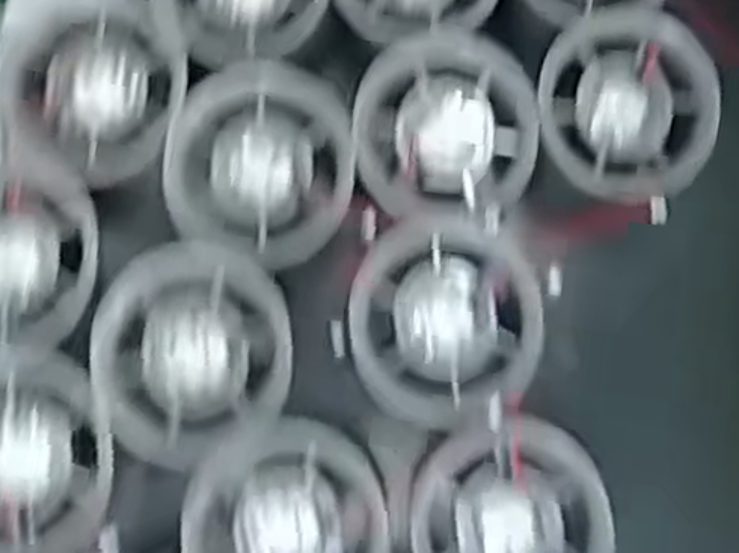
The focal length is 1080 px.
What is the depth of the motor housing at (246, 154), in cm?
33.2
